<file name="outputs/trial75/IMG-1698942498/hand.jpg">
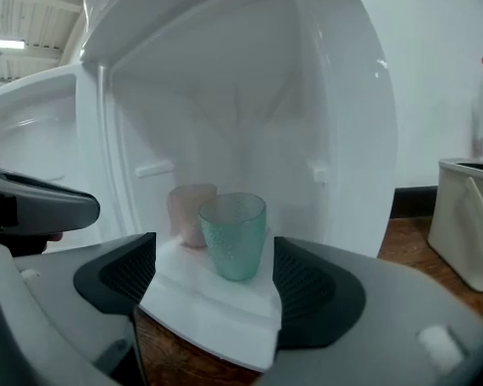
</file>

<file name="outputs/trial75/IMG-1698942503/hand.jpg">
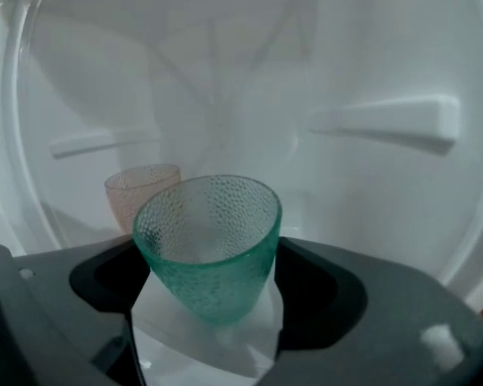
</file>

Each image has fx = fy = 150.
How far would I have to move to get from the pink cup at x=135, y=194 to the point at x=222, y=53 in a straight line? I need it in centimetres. 18.2
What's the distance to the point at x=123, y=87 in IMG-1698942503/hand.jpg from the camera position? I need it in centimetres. 11.8
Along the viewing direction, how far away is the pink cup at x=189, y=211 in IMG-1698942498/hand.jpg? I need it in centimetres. 21.9
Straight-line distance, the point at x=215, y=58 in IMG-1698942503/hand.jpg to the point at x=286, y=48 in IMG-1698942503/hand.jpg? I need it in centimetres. 8.3
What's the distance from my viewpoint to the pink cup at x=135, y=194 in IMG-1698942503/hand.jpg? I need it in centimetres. 10.9
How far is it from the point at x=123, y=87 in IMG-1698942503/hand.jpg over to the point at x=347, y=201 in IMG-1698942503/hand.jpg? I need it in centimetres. 31.7
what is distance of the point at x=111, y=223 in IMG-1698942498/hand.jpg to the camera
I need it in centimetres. 17.1
